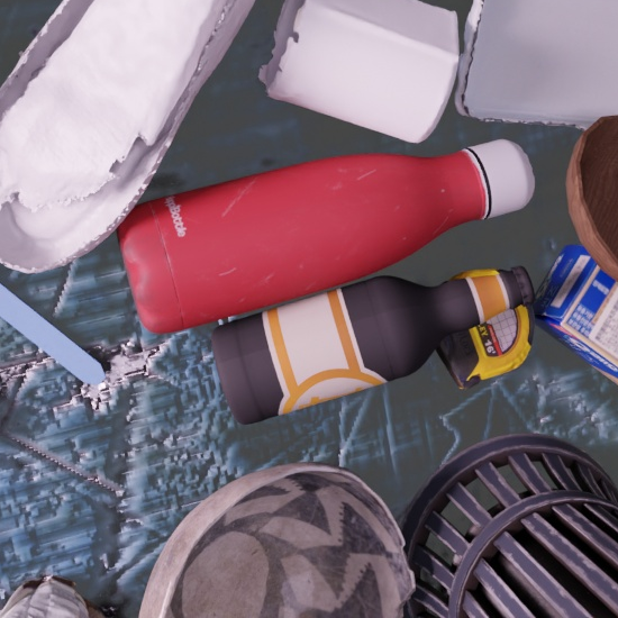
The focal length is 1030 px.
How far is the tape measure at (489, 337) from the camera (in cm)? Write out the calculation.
Opposite edges: (471, 269), (471, 387)
Real size parallel to the image plane ≈ 7.2 cm
Size in the image = 387 - 269 = 118 px
Depth = focal length · real size / size in the image = 1030 · 7.2 / 118 = 62.8 cm
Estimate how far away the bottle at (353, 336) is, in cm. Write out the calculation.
Opposite edges: (218, 379), (532, 283)
Real size parallel to the image plane ≈ 18.7 cm
Size in the image = √((532 - 218)² + (379 - 283)²) = 328 px
Depth = focal length · real size / size in the image = 1030 · 18.7 / 328 = 58.7 cm
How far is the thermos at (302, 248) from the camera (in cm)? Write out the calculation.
Opposite edges: (125, 272), (533, 167)
Real size parallel to the image plane ≈ 23.9 cm
Size in the image = √((533 - 125)² + (272 - 167)²) = 421 px
Depth = focal length · real size / size in the image = 1030 · 23.9 / 421 = 58.5 cm
